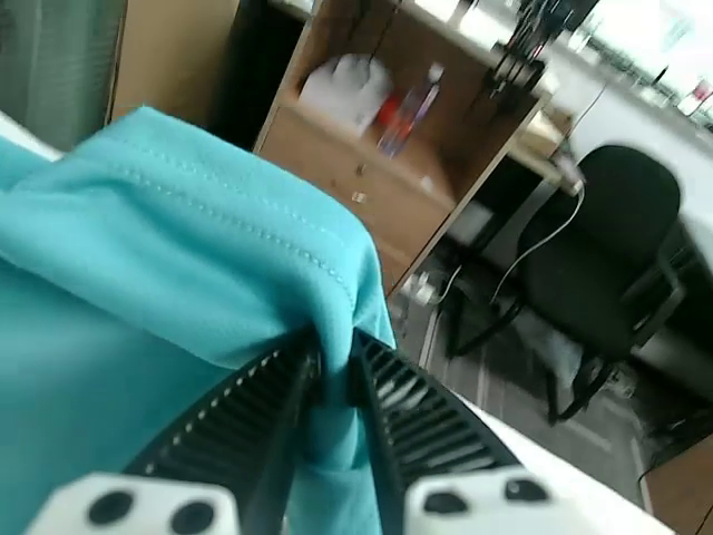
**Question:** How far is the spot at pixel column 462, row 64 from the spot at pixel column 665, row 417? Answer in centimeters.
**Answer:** 182.5 cm

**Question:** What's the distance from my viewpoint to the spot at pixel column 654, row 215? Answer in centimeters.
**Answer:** 182.8 cm

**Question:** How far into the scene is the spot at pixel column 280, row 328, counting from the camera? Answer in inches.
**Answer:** 5.3 in

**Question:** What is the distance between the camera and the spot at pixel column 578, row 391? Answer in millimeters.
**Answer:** 1950 mm

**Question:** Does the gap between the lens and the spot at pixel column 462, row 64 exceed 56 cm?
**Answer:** yes

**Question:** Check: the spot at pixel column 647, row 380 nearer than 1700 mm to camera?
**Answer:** no

